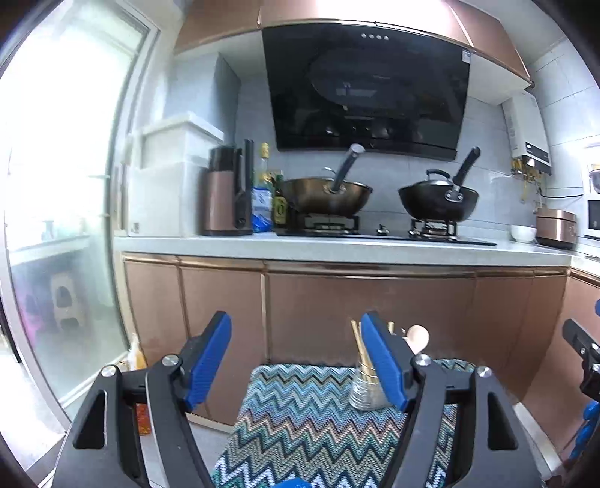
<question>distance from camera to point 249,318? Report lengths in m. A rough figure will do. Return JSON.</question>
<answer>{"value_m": 0.58}</answer>
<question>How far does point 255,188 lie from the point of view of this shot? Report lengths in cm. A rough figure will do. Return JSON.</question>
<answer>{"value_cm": 76}</answer>
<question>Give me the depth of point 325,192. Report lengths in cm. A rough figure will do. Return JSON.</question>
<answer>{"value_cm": 66}</answer>
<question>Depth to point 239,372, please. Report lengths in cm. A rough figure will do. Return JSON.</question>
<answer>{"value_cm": 62}</answer>
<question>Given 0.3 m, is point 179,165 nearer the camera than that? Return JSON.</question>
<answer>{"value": false}</answer>
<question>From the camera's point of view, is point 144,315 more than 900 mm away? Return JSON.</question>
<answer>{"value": false}</answer>
